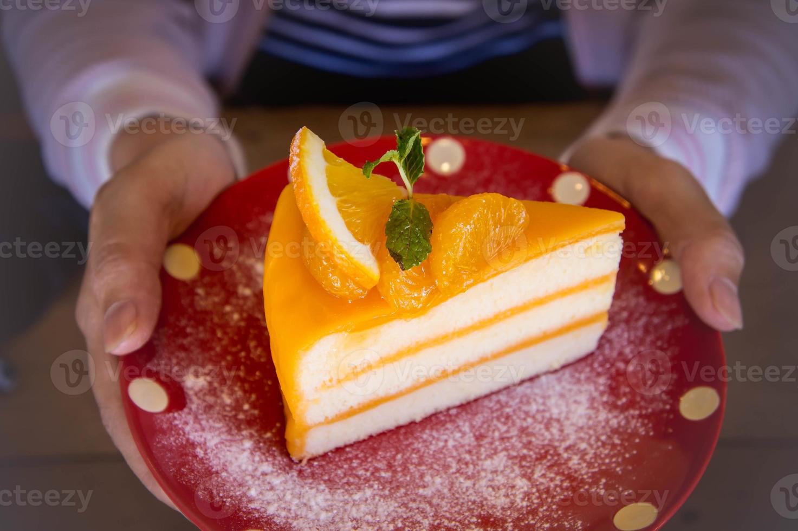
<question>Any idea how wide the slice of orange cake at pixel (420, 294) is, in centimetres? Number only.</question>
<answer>9.3</answer>
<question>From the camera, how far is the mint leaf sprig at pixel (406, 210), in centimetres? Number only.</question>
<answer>29.0</answer>
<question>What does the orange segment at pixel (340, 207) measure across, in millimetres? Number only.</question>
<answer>31</answer>
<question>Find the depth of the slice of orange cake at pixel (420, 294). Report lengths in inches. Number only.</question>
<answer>11.8</answer>
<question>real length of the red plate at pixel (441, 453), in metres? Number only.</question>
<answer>0.199</answer>
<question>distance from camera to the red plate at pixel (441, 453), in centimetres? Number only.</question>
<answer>30.8</answer>
